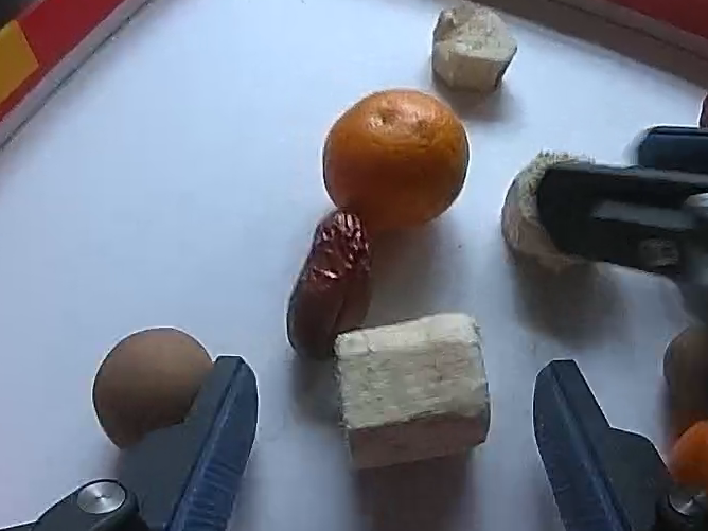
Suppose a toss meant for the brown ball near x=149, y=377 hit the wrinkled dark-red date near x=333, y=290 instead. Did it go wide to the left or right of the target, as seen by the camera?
right
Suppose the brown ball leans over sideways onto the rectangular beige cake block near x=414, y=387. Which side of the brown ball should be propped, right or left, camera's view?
right
